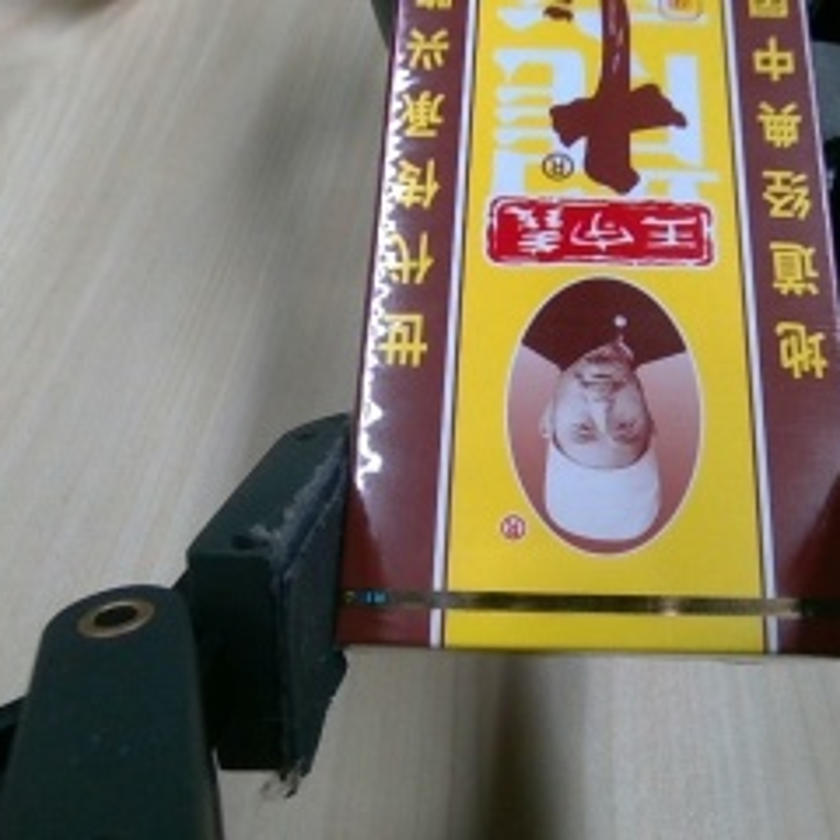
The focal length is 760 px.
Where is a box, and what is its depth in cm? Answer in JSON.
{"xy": [603, 505], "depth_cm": 7.8}
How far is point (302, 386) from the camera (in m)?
0.185
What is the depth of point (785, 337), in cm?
8.5
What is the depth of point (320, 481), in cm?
7.7
